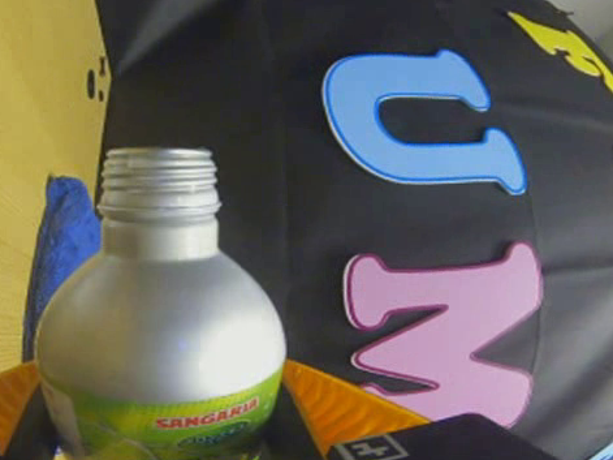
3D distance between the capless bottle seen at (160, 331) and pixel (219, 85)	559 millimeters
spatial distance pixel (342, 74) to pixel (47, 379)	589 millimeters
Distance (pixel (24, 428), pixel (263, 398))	62 millimeters
